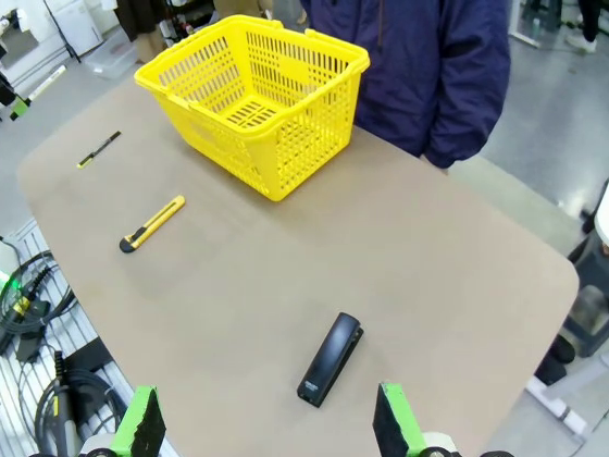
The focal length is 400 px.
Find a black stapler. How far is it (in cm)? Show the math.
Location: (331, 360)
Edges: (307, 401), (354, 317)
Size in the image = sqrt((354 - 307)**2 + (401 - 317)**2) = 96 px
Actual size ~ 11.5 cm
Distance from the camera = focal length * actual size / size in the image = 400 * 11.5 / 96 = 47.9 cm
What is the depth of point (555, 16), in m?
2.189
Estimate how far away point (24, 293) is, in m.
0.844
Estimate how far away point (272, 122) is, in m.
0.472
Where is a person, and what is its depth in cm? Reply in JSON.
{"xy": [426, 65], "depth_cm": 63.0}
